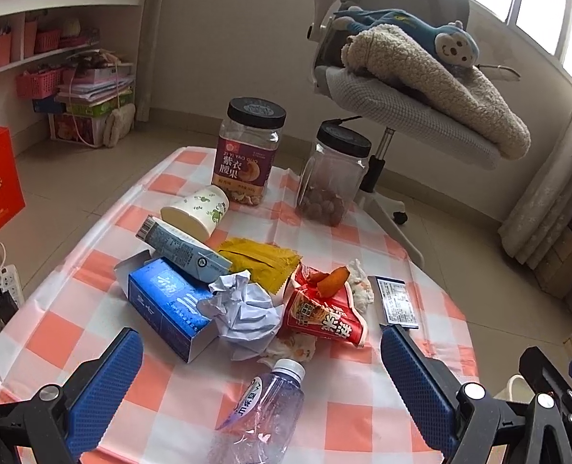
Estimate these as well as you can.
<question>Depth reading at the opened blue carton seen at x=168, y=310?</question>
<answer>~26.9 cm</answer>
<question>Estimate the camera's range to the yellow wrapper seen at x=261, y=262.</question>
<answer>~35.0 cm</answer>
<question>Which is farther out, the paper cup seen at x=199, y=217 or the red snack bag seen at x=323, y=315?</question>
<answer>The paper cup</answer>
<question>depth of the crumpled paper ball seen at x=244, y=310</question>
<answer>~29.4 cm</answer>
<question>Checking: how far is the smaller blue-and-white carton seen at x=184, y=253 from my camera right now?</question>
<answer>~31.2 cm</answer>
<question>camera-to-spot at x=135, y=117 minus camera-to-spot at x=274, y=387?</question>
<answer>~96.4 cm</answer>
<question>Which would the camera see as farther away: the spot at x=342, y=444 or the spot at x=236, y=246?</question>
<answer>The spot at x=236, y=246</answer>
